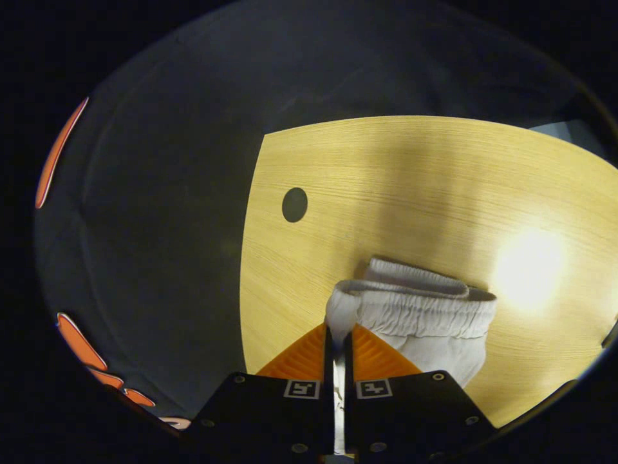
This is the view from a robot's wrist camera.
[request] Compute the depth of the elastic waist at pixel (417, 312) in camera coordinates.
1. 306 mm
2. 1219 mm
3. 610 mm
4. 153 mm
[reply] 4
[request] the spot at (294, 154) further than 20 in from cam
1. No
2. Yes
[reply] 1
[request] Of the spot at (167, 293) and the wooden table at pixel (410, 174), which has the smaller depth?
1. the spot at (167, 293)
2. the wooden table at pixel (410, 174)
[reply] 2
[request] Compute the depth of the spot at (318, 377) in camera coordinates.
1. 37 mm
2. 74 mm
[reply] 2
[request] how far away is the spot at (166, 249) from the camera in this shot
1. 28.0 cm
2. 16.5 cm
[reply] 1
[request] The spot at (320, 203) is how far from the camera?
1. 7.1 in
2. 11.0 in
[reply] 2
